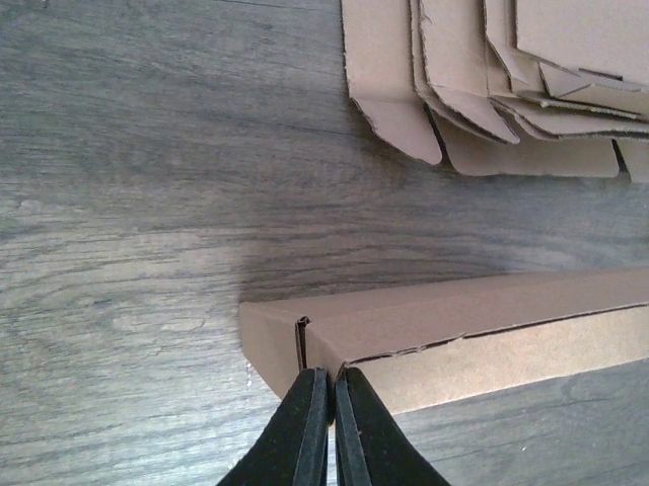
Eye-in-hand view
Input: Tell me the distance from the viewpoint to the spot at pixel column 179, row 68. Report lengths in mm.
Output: Around 228 mm.
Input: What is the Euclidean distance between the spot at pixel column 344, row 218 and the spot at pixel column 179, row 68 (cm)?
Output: I'd say 13.1 cm.
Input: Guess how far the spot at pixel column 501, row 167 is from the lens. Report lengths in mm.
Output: 280 mm from the camera.
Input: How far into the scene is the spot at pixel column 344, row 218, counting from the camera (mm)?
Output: Maybe 257 mm.
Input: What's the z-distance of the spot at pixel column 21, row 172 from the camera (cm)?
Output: About 20.0 cm from the camera.
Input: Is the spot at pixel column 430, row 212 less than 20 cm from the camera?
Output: no
